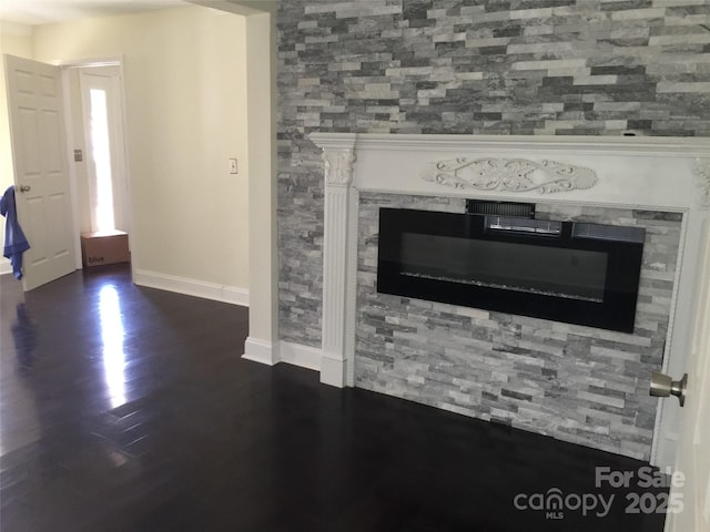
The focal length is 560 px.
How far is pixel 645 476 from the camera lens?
2.54 metres

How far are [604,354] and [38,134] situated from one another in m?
5.33

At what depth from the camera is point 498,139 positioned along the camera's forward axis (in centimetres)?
269

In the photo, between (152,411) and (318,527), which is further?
(152,411)

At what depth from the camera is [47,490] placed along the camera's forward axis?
2309 mm

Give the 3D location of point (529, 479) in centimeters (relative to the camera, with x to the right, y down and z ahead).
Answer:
(78, 95, 250)

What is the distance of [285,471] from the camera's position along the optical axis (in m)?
2.51

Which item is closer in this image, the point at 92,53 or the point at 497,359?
the point at 497,359

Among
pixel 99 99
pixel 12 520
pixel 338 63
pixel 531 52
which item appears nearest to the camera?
pixel 12 520

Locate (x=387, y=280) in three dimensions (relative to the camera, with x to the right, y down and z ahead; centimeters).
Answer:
(19, 9, 324)

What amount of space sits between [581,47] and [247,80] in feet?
6.42

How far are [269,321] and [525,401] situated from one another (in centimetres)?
170

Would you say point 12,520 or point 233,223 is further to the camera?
point 233,223

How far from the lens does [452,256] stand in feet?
10.0

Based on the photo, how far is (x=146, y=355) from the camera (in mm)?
3801

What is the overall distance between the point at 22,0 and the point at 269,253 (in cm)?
322

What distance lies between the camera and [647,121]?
2.48 metres

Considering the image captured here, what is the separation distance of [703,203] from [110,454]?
284cm

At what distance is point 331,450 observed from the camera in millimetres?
2701

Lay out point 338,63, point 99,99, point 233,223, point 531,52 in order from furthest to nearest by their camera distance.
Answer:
point 99,99 > point 233,223 > point 338,63 > point 531,52

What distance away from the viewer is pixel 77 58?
218 inches

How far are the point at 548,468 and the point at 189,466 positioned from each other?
5.39ft

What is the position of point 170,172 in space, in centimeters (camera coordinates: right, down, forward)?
(-174, -88, 527)
